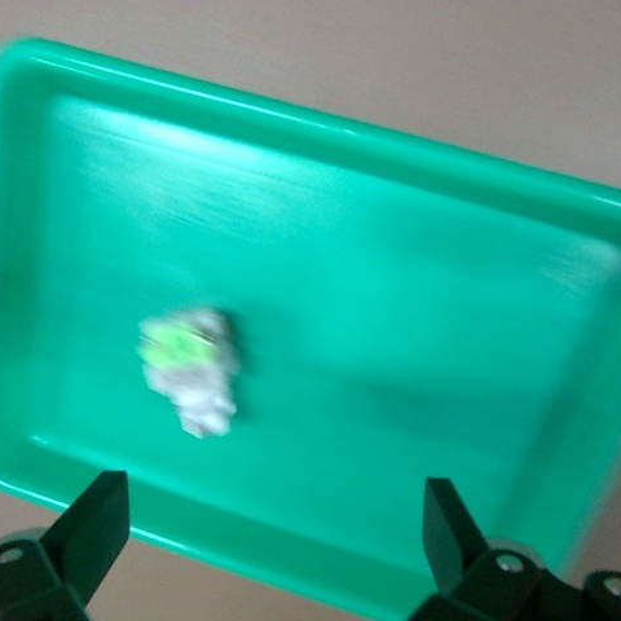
Left of the end effector or right of it, where's the green tray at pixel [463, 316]?
Answer:
Right
Vertically, in the tool's frame, how far is it from the tool tip's line to the green tray?
Answer:
5.4 cm up
what is distance of the green tray to the camera
Answer:
Around 24.8 cm
